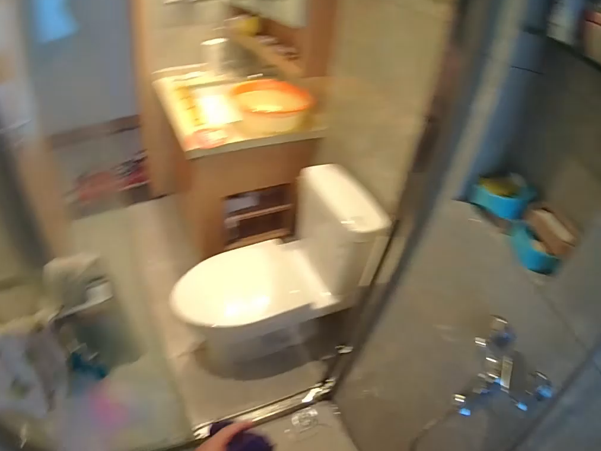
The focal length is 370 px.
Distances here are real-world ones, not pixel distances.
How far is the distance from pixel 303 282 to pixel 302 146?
0.573 m

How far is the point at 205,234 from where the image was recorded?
1853 mm

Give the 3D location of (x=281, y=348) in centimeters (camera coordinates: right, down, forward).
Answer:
(-7.3, 52.3, 149.4)

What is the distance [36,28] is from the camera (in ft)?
3.643

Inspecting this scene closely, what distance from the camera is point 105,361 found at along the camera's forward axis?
0.583 metres

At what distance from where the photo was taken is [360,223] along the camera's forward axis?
3.772ft

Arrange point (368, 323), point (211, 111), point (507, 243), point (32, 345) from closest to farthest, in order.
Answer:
point (32, 345), point (507, 243), point (368, 323), point (211, 111)

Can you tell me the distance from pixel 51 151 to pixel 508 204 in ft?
5.759

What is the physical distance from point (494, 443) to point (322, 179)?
0.987m

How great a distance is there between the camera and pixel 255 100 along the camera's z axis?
1.455 metres

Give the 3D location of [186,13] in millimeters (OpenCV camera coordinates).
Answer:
(-518, -1028, 1475)

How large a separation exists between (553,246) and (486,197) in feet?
0.559

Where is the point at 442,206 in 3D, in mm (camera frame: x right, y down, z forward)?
(304, -41, 736)

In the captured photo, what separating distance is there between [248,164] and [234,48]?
615 mm

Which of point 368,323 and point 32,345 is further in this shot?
point 368,323

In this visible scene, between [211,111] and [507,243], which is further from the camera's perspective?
[211,111]

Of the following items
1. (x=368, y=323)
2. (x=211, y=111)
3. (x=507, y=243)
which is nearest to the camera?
(x=507, y=243)

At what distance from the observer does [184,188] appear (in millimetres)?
2010

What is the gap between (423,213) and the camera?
2.629ft

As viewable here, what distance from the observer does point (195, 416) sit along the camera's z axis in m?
1.255

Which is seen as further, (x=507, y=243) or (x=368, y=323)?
(x=368, y=323)

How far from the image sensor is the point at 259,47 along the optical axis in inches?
59.30

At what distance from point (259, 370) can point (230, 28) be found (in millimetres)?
1595
